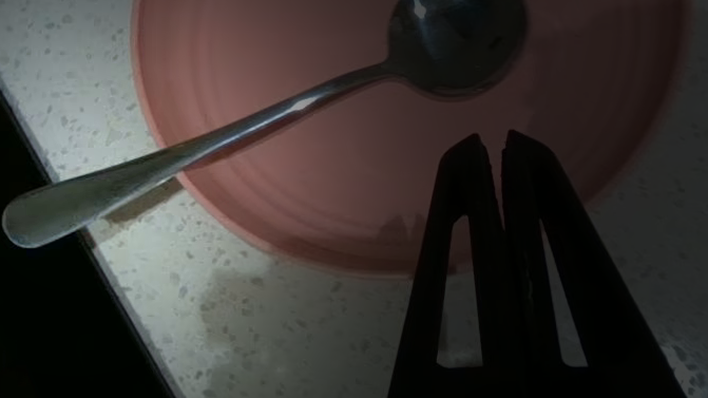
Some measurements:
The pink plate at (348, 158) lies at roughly 0.252 m from the camera.
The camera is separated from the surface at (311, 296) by 0.247 m.
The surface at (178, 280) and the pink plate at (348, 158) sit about 0.077 m from each other.
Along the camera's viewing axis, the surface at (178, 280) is 0.260 m out.
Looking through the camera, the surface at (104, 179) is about 0.242 m away.
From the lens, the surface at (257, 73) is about 0.266 m away.
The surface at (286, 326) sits 0.246 m from the camera.
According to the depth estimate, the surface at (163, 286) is 0.261 m from the camera.
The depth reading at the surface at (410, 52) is 0.244 m.
